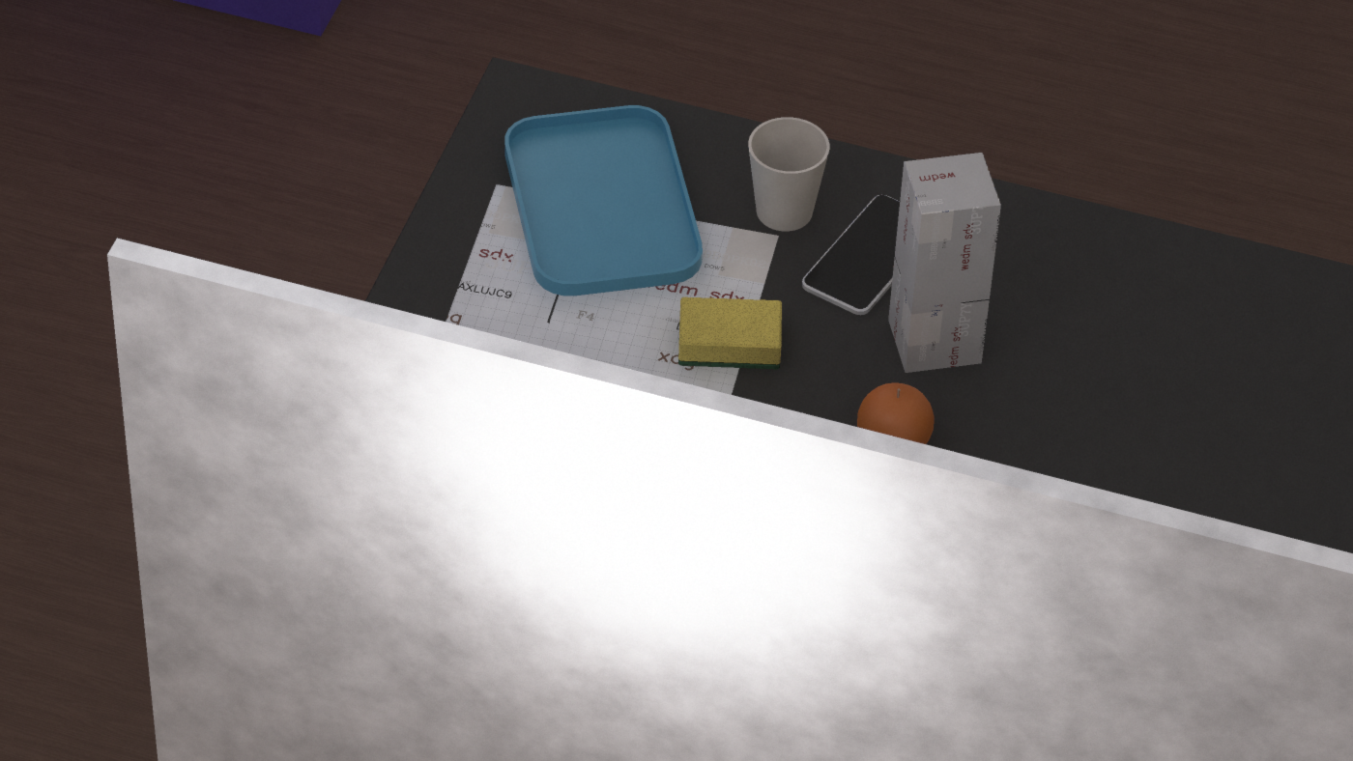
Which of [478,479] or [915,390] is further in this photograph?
[915,390]

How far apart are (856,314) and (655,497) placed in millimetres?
789

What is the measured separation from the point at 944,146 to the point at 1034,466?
4.158 feet

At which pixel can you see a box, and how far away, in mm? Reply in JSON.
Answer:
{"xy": [943, 262], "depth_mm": 3924}

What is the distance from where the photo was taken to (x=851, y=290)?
4093 mm

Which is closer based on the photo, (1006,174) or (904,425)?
(904,425)

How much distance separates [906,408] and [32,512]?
1.246 meters

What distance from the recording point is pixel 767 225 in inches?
163.77

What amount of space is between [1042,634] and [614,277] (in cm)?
90.9

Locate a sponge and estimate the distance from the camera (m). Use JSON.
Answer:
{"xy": [730, 333], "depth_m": 4.013}

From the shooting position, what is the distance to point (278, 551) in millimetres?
3537

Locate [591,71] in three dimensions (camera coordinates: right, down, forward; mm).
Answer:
(-107, -390, 5235)

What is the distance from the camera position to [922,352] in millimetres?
4012

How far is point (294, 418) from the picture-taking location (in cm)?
340.4

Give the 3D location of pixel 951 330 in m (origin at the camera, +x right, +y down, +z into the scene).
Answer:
(0.265, -0.048, 3.997)

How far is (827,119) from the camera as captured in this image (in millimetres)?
5189

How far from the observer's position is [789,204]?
412.2 cm

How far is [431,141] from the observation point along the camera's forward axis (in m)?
5.140

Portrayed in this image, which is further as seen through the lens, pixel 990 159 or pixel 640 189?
pixel 990 159
